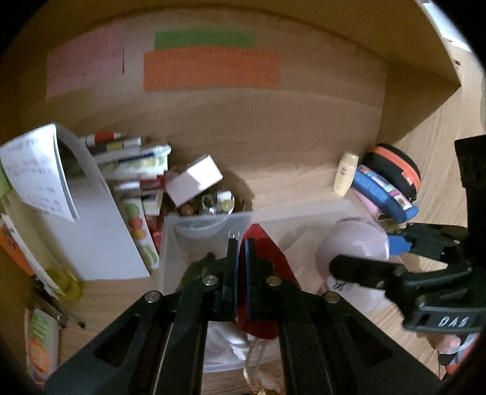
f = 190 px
### If someone wrongly assumed the blue pouch and the white notebook were equally far from the camera, would they overestimate or underestimate how big the blue pouch is compared with the white notebook?
Underestimate

### If you faced the camera, which of your ears, right or left, would be farther from the cream tube?
Right

### If the blue pouch were spun around to face directly toward the white notebook, which side of the picture would it be facing, left or right?
Left

### If someone named the wrong side of the cream tube for the white notebook from the camera's view, which side would the error say: right or left?
Right

